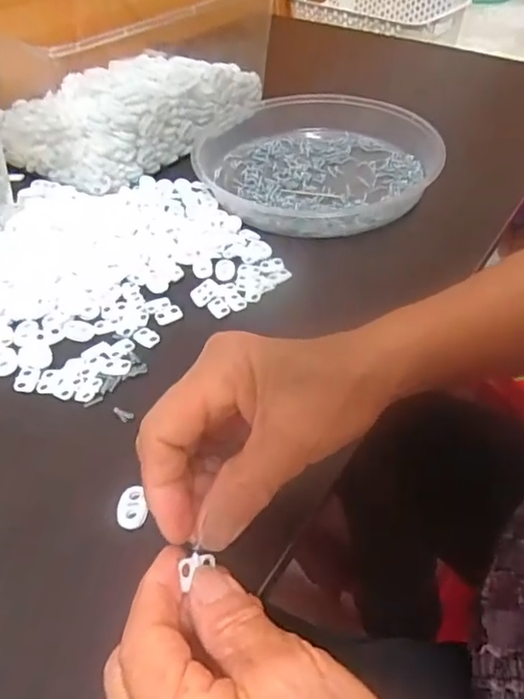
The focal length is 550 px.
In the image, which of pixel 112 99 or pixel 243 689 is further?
pixel 112 99

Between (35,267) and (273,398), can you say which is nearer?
(273,398)

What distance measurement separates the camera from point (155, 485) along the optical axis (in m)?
0.227

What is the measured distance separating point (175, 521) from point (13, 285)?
0.905 feet

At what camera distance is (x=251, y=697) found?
177 mm

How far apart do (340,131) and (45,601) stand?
0.513m

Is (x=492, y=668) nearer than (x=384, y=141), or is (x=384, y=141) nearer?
(x=492, y=668)

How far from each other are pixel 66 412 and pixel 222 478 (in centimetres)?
16.0

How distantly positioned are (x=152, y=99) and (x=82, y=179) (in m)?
0.099

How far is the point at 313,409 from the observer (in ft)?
0.732

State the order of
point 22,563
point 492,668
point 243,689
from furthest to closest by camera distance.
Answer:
point 492,668
point 22,563
point 243,689

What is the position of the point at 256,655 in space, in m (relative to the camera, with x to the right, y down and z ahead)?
(-0.001, 0.098, 0.189)

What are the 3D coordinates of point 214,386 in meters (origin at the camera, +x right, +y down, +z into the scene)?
(-0.018, 0.014, 0.225)

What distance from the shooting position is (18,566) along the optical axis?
29.5 cm

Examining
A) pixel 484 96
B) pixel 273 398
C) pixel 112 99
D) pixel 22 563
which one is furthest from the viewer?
pixel 484 96

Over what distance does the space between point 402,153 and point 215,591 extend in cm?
46.7

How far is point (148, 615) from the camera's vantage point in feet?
0.673

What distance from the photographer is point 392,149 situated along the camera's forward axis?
1.830 ft

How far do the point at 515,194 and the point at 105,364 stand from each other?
760mm

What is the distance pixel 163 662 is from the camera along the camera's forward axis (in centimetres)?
18.6

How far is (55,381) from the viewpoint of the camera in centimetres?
37.2

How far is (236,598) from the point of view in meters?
0.222

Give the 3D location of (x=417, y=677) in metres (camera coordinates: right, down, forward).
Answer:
(0.120, 0.248, 0.440)
